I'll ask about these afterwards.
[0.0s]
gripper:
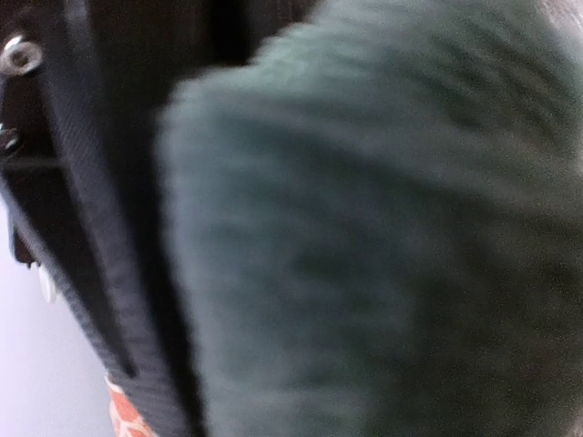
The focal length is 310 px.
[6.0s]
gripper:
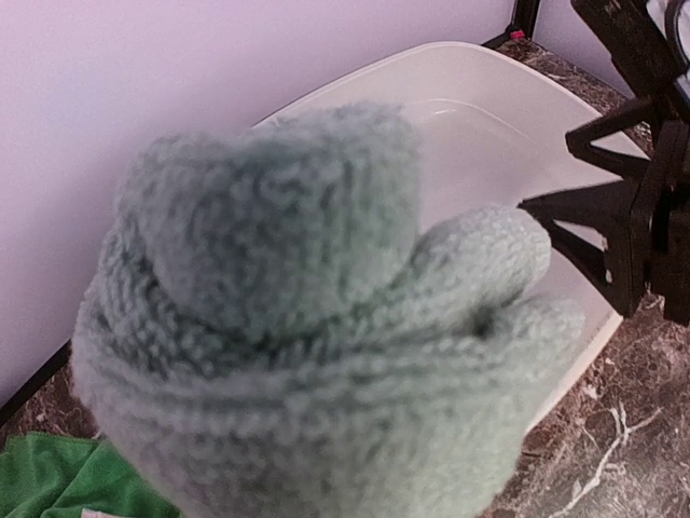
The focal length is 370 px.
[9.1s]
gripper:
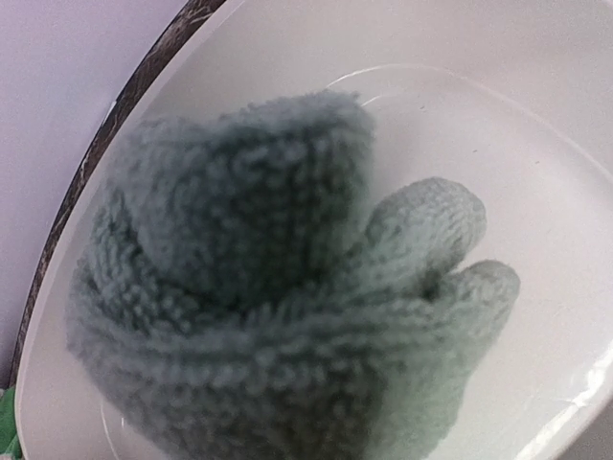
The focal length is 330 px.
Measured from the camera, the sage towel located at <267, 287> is 0.056 m away.
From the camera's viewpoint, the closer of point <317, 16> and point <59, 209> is point <317, 16>.
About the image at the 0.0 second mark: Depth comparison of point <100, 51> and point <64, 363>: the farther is point <64, 363>.
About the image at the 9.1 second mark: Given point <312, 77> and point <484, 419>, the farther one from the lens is point <312, 77>.
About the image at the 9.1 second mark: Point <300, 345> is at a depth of 0.053 m.
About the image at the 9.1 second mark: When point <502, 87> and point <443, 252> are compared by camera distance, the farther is point <502, 87>.
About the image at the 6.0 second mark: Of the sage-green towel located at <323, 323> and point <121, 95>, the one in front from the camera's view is the sage-green towel located at <323, 323>.
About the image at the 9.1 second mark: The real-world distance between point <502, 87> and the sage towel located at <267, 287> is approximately 0.145 m.
